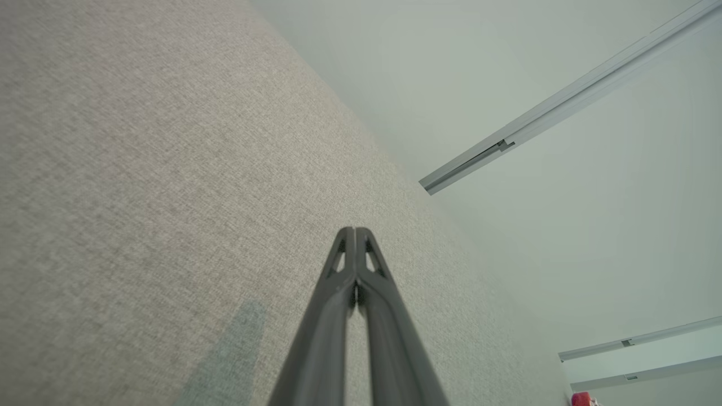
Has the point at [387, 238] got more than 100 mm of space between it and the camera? yep
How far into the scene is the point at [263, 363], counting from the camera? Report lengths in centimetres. The point at [263, 363] sits about 13.2 cm away.
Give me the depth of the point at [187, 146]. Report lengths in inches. Its depth is about 6.2 in.
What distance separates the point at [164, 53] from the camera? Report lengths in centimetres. Around 17.8 cm.
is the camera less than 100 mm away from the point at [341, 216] nope
